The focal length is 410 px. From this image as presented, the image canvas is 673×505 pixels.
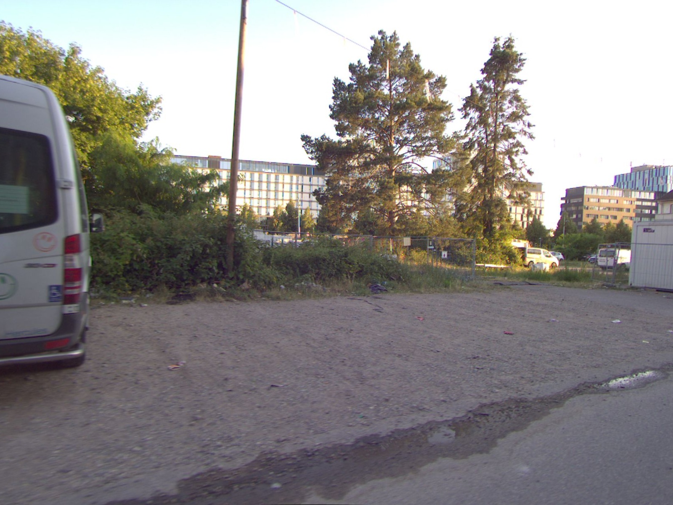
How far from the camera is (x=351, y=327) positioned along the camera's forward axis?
6.99 m

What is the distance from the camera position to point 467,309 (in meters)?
9.58

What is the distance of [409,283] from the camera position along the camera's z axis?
1396cm

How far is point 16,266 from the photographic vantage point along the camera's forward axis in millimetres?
3151

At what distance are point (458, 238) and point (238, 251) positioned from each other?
85.4 ft

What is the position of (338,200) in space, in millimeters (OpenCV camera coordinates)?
(115, -3727, 31052)

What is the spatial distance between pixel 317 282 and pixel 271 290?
1662 millimetres

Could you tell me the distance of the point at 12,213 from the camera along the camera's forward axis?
313 centimetres

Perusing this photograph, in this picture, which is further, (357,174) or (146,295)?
(357,174)

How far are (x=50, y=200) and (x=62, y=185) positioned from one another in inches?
7.0

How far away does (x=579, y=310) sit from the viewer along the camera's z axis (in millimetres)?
10645

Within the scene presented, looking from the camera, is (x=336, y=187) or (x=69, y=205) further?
(x=336, y=187)

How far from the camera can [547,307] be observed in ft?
35.3

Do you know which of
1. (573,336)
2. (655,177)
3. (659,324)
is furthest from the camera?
(655,177)

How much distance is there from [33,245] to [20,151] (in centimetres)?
73

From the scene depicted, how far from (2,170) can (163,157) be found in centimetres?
1573

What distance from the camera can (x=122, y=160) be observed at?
15.5m

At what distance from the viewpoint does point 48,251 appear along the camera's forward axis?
3.29 meters

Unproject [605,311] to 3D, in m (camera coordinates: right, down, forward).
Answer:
(6.73, 1.41, 10.72)

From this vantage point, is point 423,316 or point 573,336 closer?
point 573,336

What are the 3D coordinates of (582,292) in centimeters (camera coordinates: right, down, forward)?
(849, 133, 1476)

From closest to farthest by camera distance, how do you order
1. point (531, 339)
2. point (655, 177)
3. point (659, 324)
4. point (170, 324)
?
point (170, 324) → point (531, 339) → point (659, 324) → point (655, 177)

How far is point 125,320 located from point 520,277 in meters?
18.0
